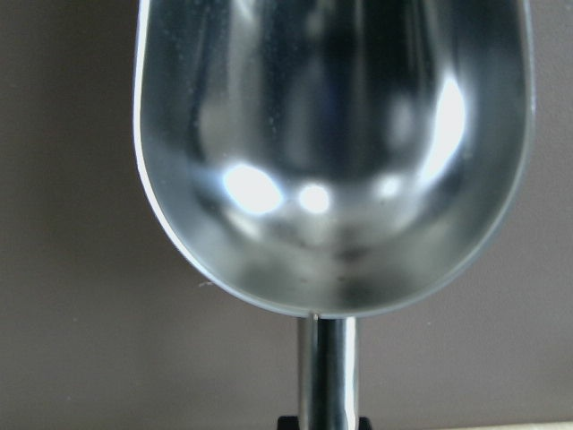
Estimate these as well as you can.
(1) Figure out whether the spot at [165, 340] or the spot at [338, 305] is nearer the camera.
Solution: The spot at [338, 305]
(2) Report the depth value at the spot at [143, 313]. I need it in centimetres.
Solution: 17.6 cm
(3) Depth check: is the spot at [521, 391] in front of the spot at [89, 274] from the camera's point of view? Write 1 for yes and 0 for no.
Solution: 0
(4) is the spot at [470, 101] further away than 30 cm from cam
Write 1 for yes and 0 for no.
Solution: 0
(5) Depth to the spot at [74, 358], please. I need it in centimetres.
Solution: 18.4 cm
